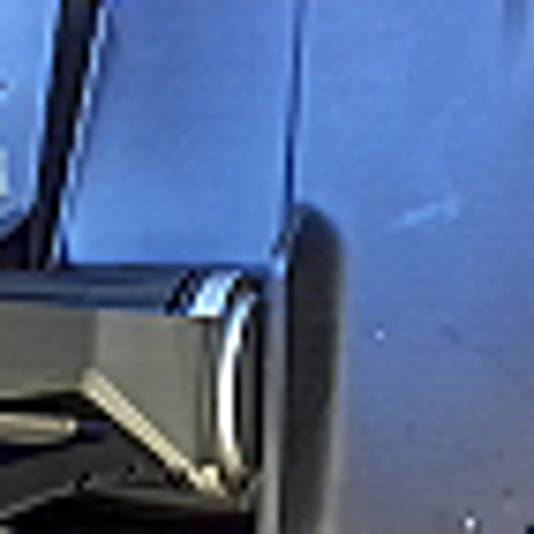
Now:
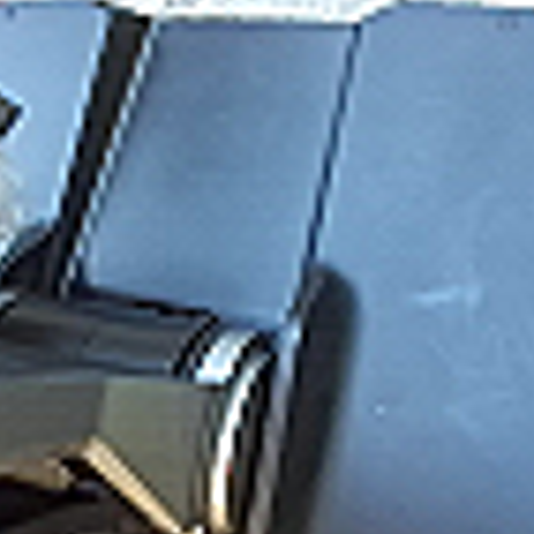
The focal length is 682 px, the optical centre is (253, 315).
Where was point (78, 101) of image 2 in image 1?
[40, 85]
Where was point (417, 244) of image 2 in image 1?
[390, 170]
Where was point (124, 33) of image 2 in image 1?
[77, 15]
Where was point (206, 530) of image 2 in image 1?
[221, 471]
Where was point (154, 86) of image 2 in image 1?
[112, 62]
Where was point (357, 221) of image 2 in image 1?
[328, 157]
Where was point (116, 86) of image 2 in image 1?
[76, 68]
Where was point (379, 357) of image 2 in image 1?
[367, 285]
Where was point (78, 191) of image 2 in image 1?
[52, 171]
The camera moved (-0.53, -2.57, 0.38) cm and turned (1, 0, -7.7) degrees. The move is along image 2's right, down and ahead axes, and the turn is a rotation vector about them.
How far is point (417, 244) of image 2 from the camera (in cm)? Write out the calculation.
In image 1: (390, 170)
Lens distortion: small
Corrected for the turn = (390, 170) rotated by (-1, 0, 7.7) degrees = (407, 202)
Shift in y = 202 − 244 = -42 px
Pixels from centre = 202 − 315 = -113 px
Depth = (focal length × move down − pixels from centre × move ahead) ÷ shift = (682 × (-2.57) − (-113) × 0.38) ÷ (-42) = (-1752.74 − (-42.94)) ÷ (-42) = -1709.8 ÷ (-42) = 40.7 cm
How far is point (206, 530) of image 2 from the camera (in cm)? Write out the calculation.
In image 1: (221, 471)
Lens distortion: small
Corrected for the turn = (221, 471) rotated by (-1, 0, 7.7) degrees = (199, 478)
Shift in y = 478 − 530 = -52 px
Pixels from centre = 478 − 315 = 163 px
Depth = (focal length × move down − pixels from centre × move ahead) ÷ shift = (682 × (-2.57) − 163 × 0.38) ÷ (-52) = (-1752.74 − 61.94) ÷ (-52) = -1814.68 ÷ (-52) = 34.9 cm
